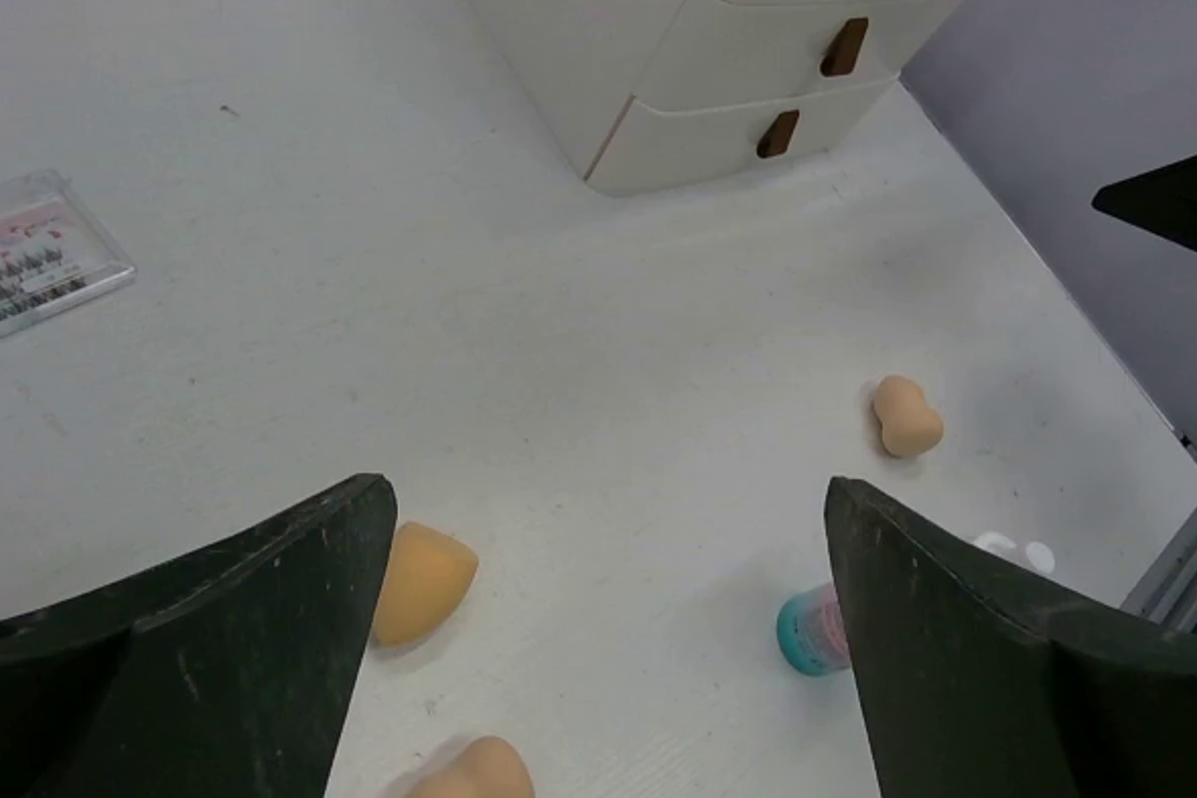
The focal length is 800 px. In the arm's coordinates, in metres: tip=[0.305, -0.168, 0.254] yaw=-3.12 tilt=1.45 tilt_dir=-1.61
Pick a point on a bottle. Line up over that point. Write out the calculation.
Bottle: pixel (808, 622)
Where the gripper would land: (386, 714)
Error right in the image: about 0.200 m
Error up in the image: about 0.058 m
Image right, in the arm's axes = (cos(yaw), sin(yaw)) = (cos(-3.12), sin(-3.12)) = (-1.000, -0.022)
Image up, in the arm's axes = (-sin(yaw), cos(yaw)) = (0.022, -1.000)
Move = error right * image right + error up * image up = 0.200 * (-1.000, -0.022) + 0.058 * (0.022, -1.000) = (-0.199, -0.062) m
New position = tip + move = (0.305, -0.168) + (-0.199, -0.062) = (0.106, -0.230) m
Length of the move = sqrt((-0.199)^2 + (-0.062)^2) = 0.208 m
Lined up to begin with (within 0.02 m)? 0.208 >= 0.02, so no
